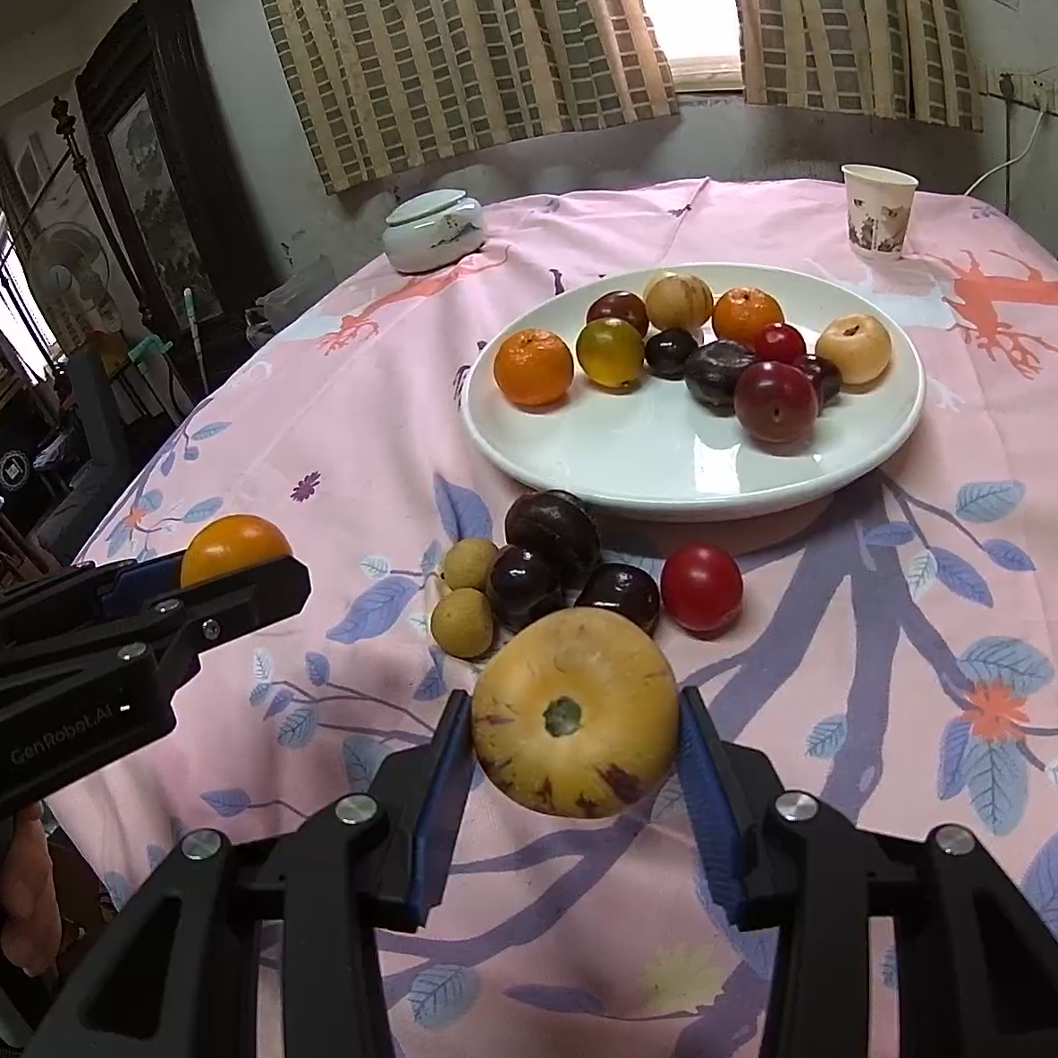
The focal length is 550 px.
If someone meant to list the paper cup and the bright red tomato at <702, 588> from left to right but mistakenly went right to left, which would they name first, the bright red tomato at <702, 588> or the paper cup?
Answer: The paper cup
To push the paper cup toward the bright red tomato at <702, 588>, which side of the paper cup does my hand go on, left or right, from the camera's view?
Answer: Right
